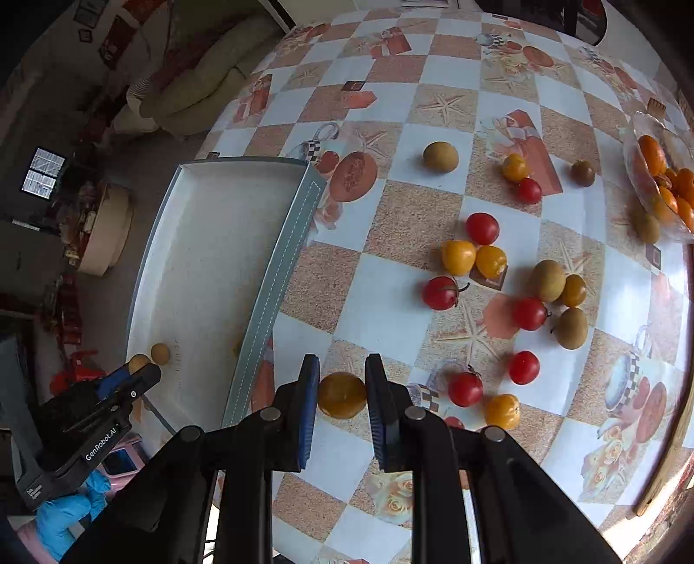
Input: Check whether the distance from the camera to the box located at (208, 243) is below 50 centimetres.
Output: Yes.
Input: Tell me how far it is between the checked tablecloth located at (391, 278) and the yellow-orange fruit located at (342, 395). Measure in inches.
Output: Around 4.0 inches, point to point.
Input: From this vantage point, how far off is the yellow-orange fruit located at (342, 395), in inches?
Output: Around 4.5 inches.
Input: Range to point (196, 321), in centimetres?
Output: 25.7 centimetres.
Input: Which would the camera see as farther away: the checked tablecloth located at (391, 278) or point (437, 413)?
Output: The checked tablecloth located at (391, 278).
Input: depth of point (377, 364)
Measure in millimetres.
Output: Depth: 105 millimetres.
